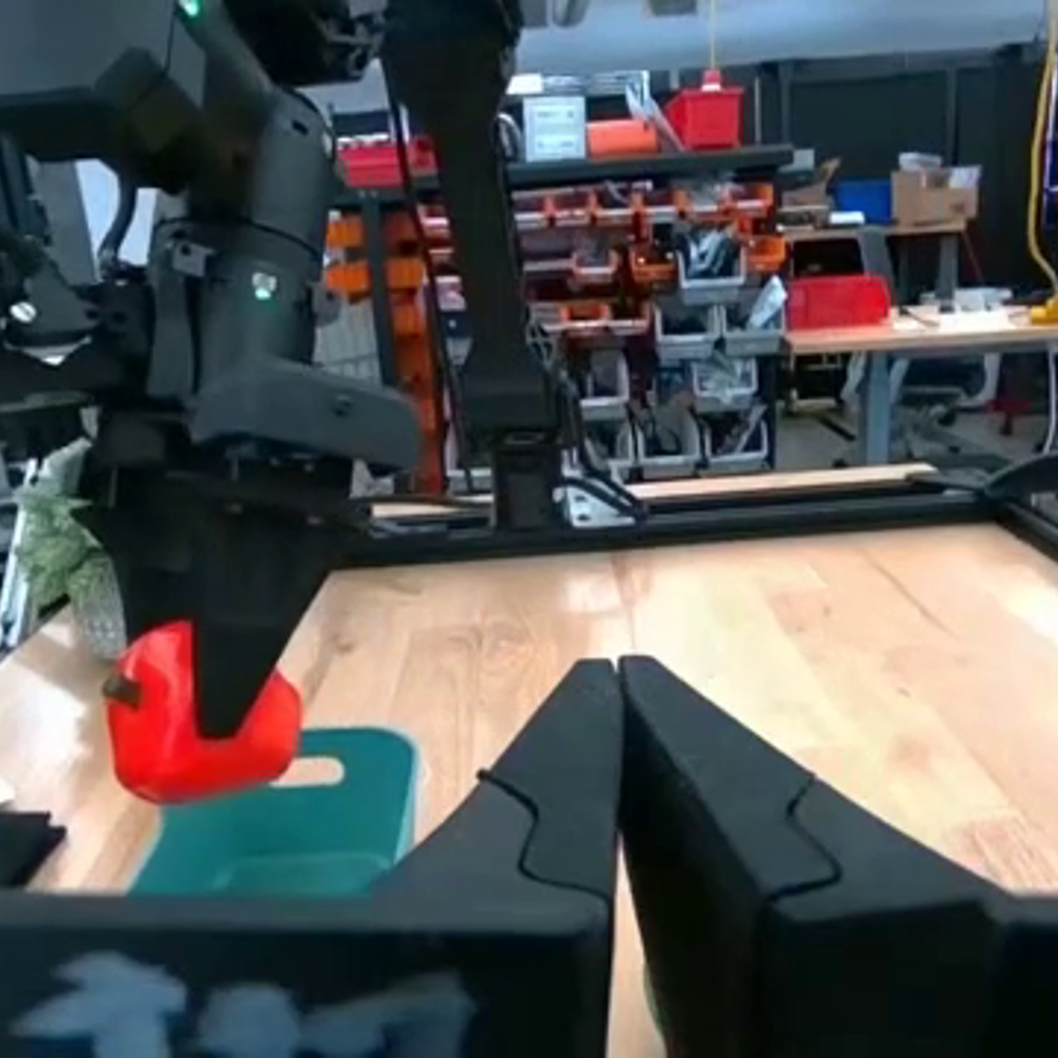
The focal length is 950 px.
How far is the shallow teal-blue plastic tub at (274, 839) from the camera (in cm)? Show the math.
True size ≈ 9.7 cm
Edge pixels: (163, 812), (412, 812)
Apparent size = 412 − 163 = 249 px
Depth = focal length × true size ÷ apparent size = 950 × 9.7 ÷ 249 = 37.0 cm
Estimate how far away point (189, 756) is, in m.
0.281
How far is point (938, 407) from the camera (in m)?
2.902
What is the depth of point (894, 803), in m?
0.404
